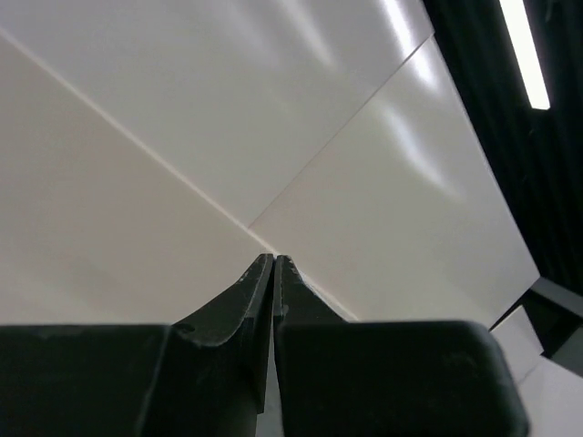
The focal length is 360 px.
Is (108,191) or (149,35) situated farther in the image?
(108,191)

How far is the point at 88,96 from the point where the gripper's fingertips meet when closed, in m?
0.603

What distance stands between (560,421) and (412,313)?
783 millimetres

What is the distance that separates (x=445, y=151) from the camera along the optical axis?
0.970 metres

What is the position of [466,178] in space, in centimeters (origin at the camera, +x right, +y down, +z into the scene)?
(53.6, -13.2, 103.8)

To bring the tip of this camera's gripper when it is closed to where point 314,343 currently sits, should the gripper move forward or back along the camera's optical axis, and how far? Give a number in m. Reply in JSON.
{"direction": "back", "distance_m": 0.117}

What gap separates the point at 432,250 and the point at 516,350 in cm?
76.8

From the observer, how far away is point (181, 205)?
0.733 metres

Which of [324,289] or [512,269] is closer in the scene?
[324,289]

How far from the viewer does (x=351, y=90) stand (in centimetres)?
79.6

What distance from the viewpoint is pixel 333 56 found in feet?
2.459

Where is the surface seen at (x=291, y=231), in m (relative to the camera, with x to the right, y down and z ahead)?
(0.018, 0.020, 0.880)

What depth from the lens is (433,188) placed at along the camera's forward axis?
39.45 inches

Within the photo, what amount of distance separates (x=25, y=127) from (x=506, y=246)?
1385 mm

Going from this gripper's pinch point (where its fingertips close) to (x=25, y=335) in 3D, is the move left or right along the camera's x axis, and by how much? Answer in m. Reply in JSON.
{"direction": "left", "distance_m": 0.020}

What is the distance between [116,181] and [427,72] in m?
0.747

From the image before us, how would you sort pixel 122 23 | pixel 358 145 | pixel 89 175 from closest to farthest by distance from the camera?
pixel 122 23, pixel 89 175, pixel 358 145

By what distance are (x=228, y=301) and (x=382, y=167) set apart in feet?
2.864

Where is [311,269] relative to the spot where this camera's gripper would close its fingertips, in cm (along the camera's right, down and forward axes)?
(7.5, 10.4, 79.8)

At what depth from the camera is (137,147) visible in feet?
2.162

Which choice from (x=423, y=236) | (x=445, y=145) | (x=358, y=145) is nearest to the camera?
(x=358, y=145)

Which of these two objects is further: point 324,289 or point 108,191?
point 324,289

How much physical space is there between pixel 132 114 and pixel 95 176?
132 mm

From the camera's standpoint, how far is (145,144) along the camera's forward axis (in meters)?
0.664

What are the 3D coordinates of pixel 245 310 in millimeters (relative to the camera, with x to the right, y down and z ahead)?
(-10, 21, 87)

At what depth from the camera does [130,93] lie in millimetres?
622

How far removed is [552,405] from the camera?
4.513ft
